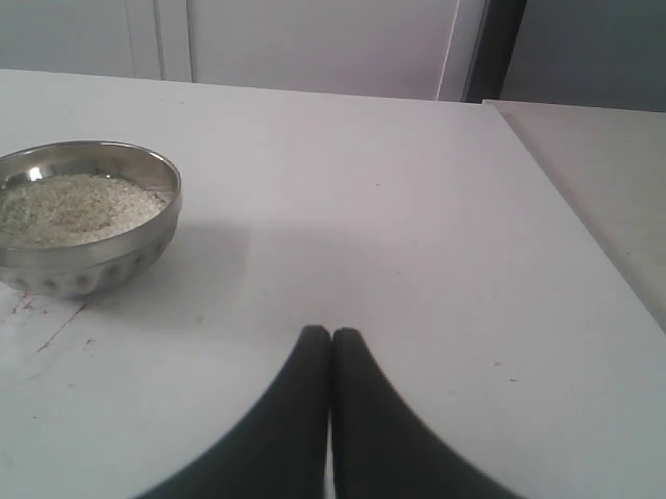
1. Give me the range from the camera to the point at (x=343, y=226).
It's 0.457 m away.
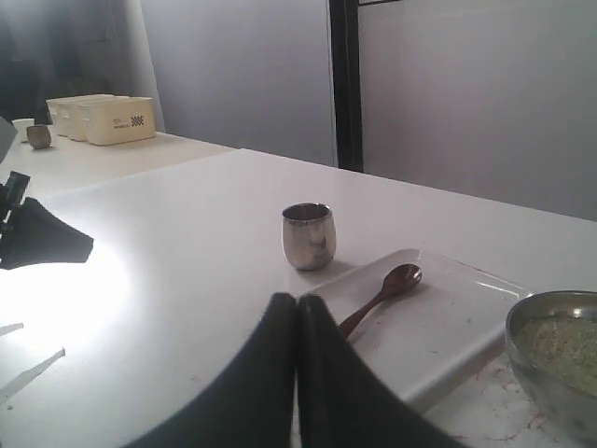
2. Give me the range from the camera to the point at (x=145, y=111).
It's 1.781 m away.
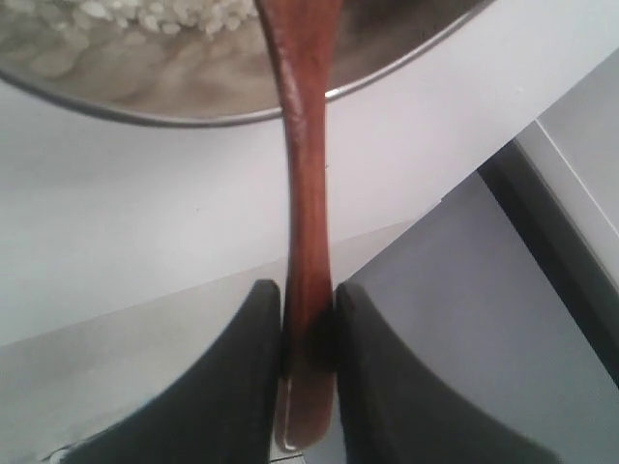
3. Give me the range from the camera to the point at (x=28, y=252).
It's 0.276 m away.
